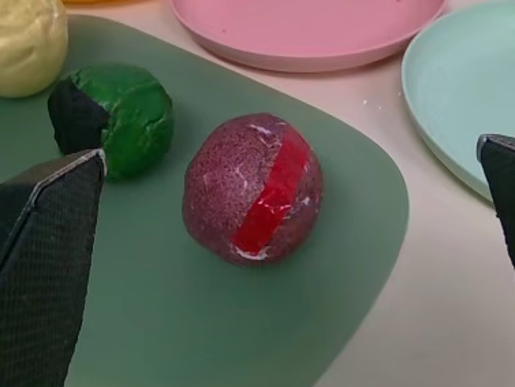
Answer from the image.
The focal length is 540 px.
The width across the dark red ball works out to five centimetres.
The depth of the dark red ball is twenty centimetres.
